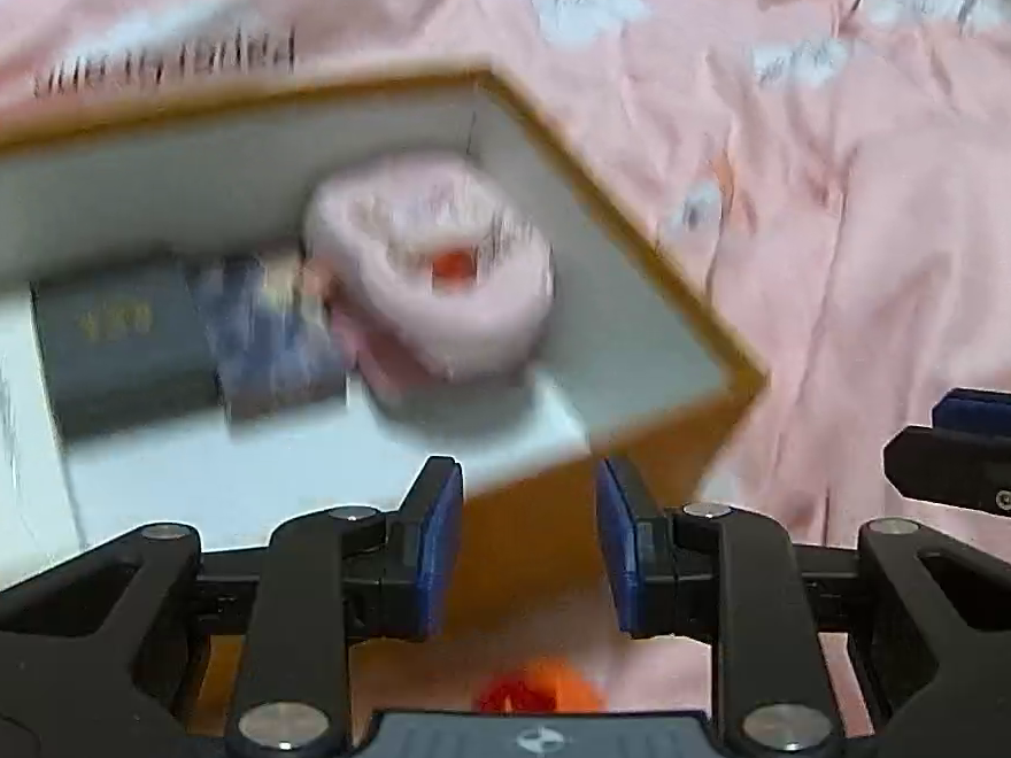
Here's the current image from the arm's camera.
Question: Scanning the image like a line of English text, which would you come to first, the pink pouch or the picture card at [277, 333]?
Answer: The picture card

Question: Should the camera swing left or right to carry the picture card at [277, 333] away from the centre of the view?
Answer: Right

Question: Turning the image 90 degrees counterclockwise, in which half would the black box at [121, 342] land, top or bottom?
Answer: Bottom

